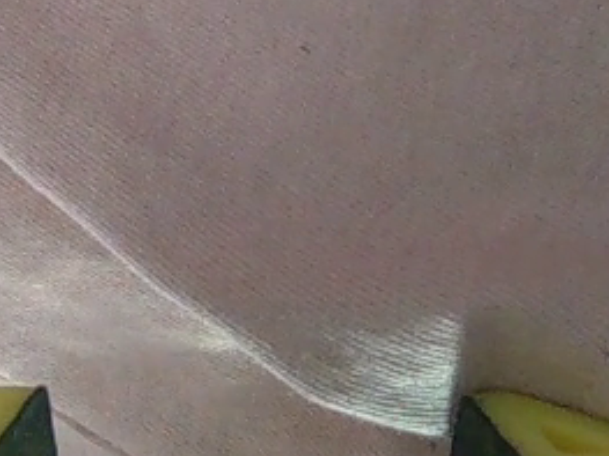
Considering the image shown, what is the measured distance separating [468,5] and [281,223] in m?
0.033

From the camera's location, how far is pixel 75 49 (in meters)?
0.113

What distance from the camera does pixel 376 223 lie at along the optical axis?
0.102 m

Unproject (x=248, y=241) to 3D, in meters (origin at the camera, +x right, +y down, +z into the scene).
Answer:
(-0.007, 0.001, 0.110)

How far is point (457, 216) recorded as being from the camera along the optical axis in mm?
98

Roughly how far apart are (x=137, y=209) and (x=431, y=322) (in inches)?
1.51

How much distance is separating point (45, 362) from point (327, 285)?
46 millimetres

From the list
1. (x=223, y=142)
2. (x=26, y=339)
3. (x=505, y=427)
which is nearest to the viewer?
(x=505, y=427)

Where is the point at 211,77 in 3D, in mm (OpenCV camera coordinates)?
(-11, -18, 106)

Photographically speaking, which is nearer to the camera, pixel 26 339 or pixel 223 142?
pixel 223 142

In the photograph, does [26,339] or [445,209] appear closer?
[445,209]

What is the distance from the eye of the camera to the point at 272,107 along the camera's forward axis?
0.104m

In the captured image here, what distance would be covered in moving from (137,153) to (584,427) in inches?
2.33

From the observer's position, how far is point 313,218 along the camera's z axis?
0.345 ft

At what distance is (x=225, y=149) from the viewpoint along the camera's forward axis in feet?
0.353

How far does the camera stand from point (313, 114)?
0.101 metres

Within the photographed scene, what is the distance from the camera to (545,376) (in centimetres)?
9.7

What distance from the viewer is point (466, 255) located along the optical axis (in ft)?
0.323

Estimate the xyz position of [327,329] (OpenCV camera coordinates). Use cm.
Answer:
(0.2, 1.1, 10.8)

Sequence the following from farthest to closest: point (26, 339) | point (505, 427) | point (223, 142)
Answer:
point (26, 339), point (223, 142), point (505, 427)

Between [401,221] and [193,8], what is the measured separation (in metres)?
0.034
